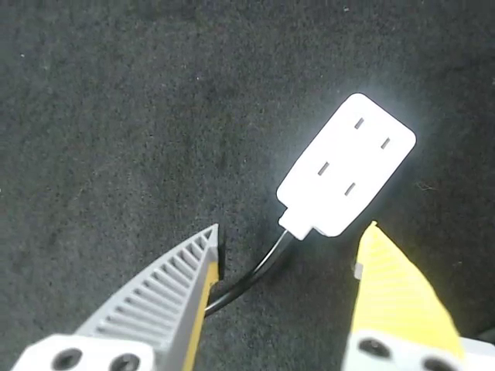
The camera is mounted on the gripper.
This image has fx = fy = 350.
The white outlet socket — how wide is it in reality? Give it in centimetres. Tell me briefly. Maybe 3.0 cm.
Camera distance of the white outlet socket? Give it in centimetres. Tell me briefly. 12.8 cm, roughly.
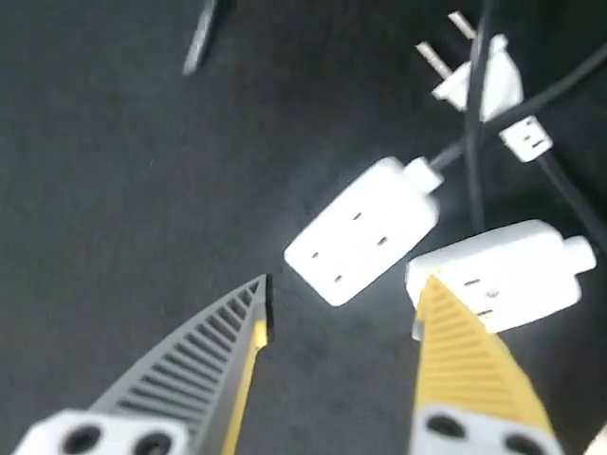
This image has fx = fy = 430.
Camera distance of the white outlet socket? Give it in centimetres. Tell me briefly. 14.8 cm, roughly.
